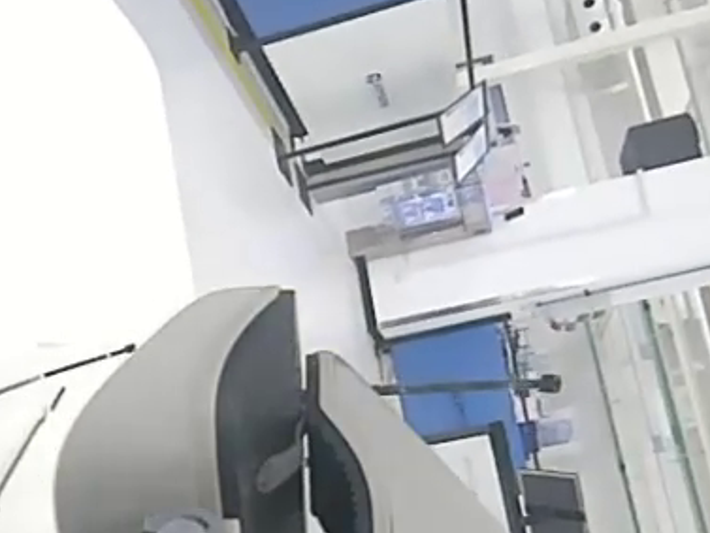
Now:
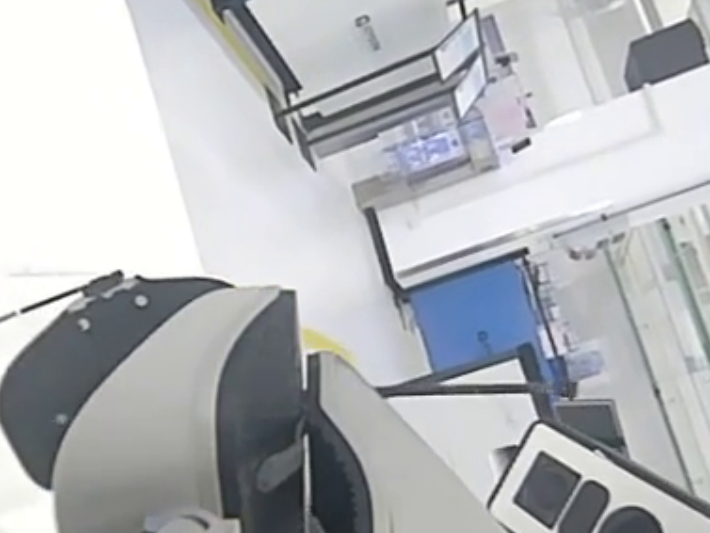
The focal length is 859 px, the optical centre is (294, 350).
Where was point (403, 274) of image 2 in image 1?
[387, 324]
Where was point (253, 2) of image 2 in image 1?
[270, 48]
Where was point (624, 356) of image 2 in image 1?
[593, 429]
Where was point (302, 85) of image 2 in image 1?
[308, 131]
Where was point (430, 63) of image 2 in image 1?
[434, 125]
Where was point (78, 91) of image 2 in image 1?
[110, 158]
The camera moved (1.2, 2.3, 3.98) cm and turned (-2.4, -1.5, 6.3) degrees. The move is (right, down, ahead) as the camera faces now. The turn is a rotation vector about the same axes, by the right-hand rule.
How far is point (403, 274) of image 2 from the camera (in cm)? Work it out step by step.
In image 1: (387, 324)
Lens distortion: small
Without the rotation = (387, 324) rotated by (2.4, 1.5, -6.3) degrees = (405, 276)
Disparity in x = 405 - 403 = 2 px, too small to triangulate
Depth ≈ 414.8 cm
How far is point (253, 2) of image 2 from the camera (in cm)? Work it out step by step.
In image 1: (270, 48)
Lens distortion: small
Without the rotation = (270, 48) rotated by (2.4, 1.5, -6.3) degrees = (257, 11)
Disparity in y = 11 - 2 = 9 px, too small to triangulate
Depth ≈ 347.2 cm
